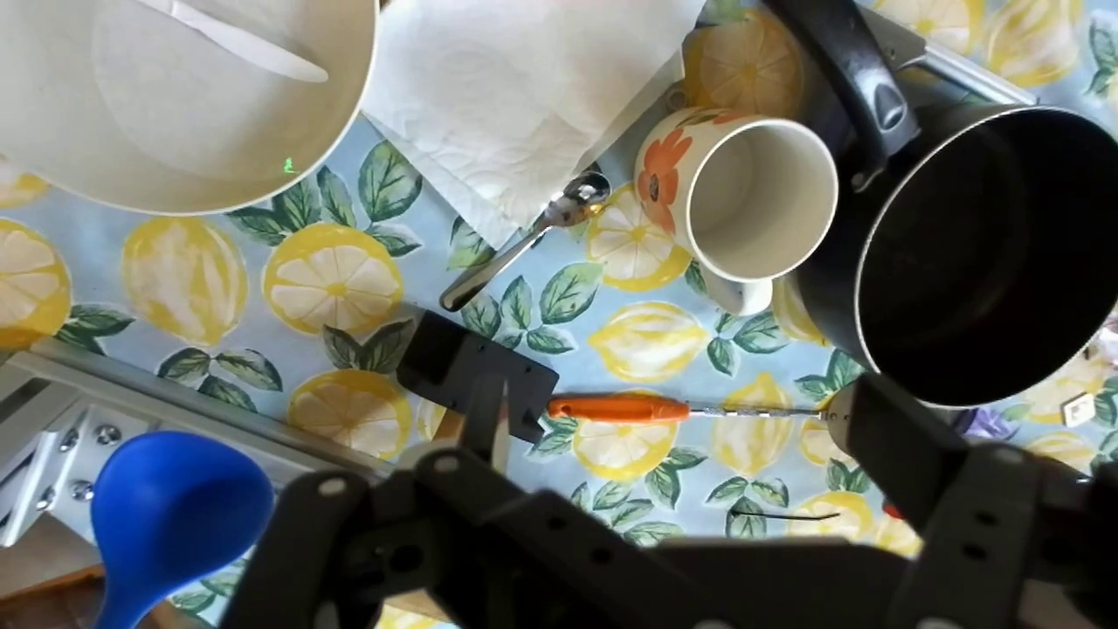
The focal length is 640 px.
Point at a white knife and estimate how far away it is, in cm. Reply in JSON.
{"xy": [254, 49], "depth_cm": 33.4}
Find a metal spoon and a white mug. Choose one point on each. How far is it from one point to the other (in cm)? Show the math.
Metal spoon: pixel (583, 195), depth ≈ 37.9 cm
White mug: pixel (735, 169), depth ≈ 40.2 cm
Offset in the image plane ≈ 9.8 cm
Depth offset = 40.2 - 37.9 = 2.3 cm
Straight-line distance = sqrt(offset in the image plane^2 + depth offset^2) = sqrt(9.8^2 + 2.3^2) = 10.1 cm
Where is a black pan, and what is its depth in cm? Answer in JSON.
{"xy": [956, 278], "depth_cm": 46.9}
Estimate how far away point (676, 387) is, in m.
0.47
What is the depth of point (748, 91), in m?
0.40
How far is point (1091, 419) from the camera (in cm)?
55.5
